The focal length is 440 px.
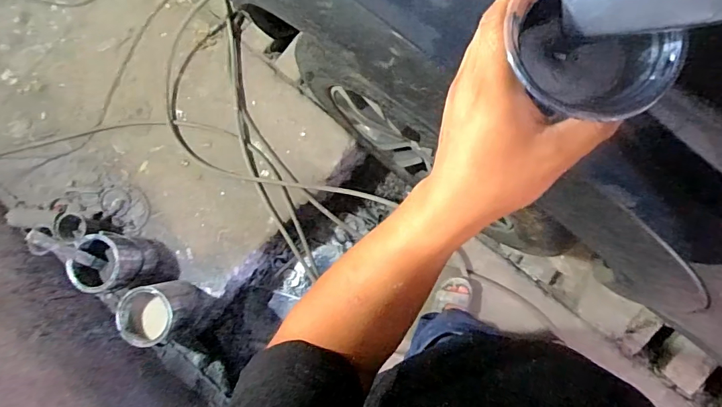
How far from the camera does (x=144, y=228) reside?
5.110 ft

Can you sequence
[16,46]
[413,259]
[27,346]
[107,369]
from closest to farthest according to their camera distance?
[413,259] < [27,346] < [107,369] < [16,46]

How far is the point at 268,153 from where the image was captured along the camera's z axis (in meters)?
1.498

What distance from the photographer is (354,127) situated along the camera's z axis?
1261 millimetres

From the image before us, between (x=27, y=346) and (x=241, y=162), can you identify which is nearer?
(x=27, y=346)

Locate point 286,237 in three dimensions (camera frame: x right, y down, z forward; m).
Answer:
(-0.256, 0.117, 1.512)

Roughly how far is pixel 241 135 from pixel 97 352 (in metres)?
0.804

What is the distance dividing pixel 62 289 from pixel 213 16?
40.92 inches

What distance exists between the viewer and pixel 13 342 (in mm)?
1045

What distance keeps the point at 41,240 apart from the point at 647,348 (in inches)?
72.70

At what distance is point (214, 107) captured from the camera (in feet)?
5.125

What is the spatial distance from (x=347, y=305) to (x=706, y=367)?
4.848 feet

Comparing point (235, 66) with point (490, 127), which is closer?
point (490, 127)

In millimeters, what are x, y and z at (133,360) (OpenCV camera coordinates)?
(-697, 483, 1341)

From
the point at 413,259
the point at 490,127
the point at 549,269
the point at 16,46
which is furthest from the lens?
the point at 16,46

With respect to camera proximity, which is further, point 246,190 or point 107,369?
point 246,190

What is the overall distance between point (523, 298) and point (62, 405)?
127.4 centimetres

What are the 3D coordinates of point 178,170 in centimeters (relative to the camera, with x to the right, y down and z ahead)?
(-63.0, -11.5, 151.3)

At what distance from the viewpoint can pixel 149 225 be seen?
5.145 feet

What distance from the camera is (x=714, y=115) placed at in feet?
0.896

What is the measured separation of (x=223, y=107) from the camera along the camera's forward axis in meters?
1.557

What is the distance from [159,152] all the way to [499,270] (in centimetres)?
121.4

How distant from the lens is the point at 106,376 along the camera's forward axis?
4.030 ft
